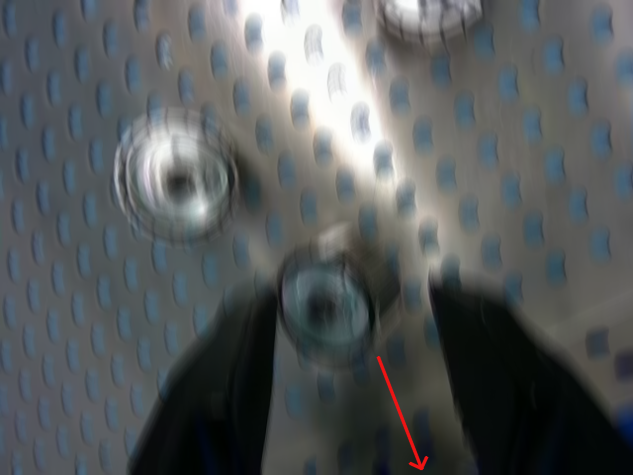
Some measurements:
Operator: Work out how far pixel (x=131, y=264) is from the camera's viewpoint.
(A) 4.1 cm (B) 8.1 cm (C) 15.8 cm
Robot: C
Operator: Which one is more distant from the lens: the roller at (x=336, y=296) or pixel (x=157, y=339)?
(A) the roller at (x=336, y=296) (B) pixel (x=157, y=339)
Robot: B
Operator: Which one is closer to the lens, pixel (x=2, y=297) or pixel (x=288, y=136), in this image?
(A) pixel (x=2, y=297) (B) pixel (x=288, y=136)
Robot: B
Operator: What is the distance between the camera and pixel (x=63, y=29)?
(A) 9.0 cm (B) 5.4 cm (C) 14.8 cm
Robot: C
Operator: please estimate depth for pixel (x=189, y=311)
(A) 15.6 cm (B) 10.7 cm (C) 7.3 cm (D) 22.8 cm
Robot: A
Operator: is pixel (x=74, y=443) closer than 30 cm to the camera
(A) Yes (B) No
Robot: A
